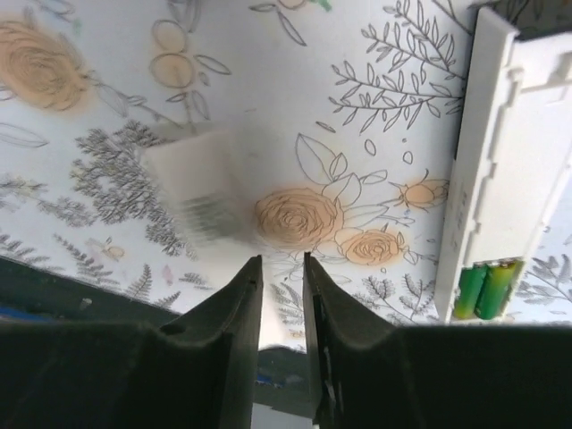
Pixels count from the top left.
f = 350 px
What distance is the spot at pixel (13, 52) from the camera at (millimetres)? 104 millimetres
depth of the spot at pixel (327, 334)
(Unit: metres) 0.07 metres
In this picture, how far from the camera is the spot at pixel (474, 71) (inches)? 4 inches
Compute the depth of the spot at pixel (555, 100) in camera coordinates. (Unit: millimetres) 89 millimetres
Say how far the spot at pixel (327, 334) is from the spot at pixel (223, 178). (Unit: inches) 3 inches
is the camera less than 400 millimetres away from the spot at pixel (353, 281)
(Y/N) Y
